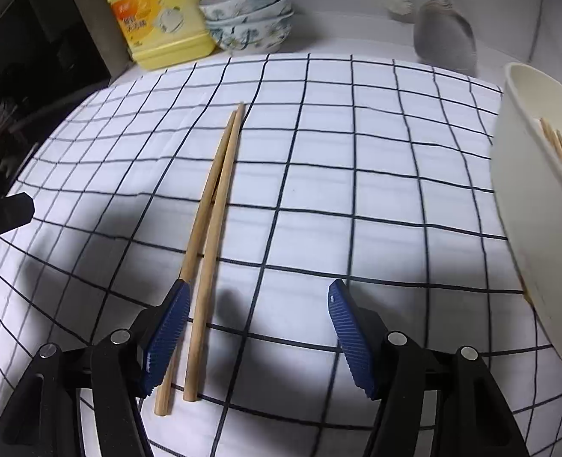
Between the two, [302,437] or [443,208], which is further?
[443,208]

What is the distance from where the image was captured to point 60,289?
0.14 m

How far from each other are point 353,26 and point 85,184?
0.41 m

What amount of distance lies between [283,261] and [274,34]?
277mm

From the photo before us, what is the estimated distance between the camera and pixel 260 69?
0.25 m

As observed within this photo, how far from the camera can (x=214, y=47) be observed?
31.9 cm

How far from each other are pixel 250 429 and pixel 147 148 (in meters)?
0.23

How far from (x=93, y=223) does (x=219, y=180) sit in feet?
0.37

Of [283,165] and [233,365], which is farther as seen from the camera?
[283,165]

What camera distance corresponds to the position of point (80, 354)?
0.06 m

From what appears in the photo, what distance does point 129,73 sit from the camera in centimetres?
35.4

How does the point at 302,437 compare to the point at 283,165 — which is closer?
the point at 302,437

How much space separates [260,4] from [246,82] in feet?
0.33

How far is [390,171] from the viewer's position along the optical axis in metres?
0.17

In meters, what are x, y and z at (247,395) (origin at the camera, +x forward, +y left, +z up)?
(0.109, 0.015, -0.082)

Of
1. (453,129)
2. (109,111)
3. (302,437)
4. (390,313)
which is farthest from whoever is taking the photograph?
(109,111)

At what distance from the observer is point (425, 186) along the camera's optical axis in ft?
0.54

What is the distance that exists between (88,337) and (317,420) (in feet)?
0.47

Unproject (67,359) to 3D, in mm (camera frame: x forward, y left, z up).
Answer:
(57, 69, -44)

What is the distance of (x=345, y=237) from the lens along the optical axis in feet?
0.49

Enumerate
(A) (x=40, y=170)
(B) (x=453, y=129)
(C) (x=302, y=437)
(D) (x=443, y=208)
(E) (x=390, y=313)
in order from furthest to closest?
(A) (x=40, y=170), (B) (x=453, y=129), (D) (x=443, y=208), (E) (x=390, y=313), (C) (x=302, y=437)

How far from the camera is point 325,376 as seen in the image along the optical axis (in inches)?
4.39

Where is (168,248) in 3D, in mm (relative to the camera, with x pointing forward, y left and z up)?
(156, 71, -13)
